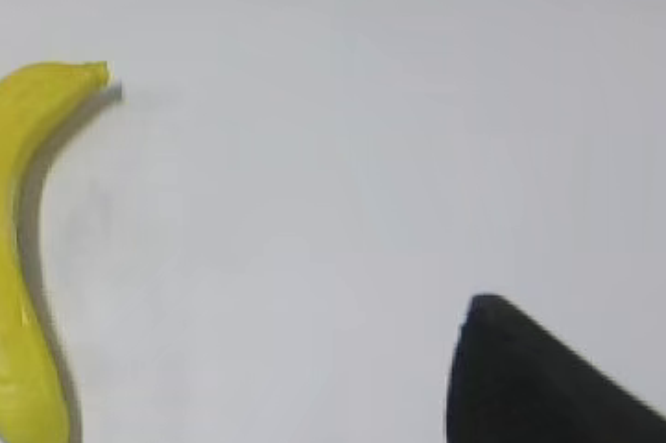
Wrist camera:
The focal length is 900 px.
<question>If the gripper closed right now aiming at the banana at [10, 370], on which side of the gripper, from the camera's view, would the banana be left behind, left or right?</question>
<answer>left</answer>
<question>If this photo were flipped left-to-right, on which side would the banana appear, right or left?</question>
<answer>right</answer>
